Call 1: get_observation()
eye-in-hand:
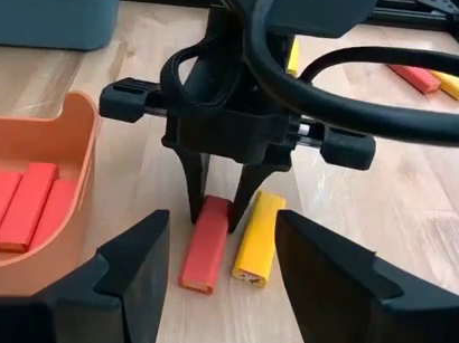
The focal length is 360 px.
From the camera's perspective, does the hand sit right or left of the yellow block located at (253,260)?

Left

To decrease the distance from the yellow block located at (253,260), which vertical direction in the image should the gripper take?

Down

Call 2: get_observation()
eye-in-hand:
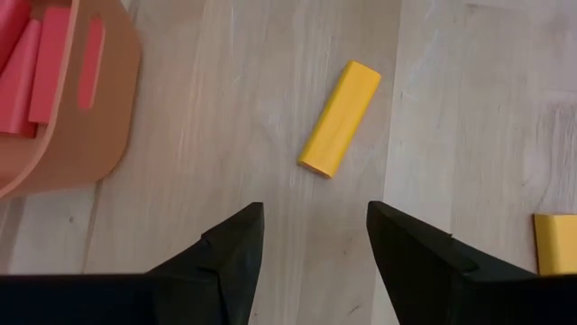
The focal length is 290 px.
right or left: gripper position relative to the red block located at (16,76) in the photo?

Right

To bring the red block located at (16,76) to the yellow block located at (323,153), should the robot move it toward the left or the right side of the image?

Right

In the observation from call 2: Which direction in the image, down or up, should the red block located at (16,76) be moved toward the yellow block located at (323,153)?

Down

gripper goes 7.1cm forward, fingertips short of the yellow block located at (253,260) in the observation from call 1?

Yes

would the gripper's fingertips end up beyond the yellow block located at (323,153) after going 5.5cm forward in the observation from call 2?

No

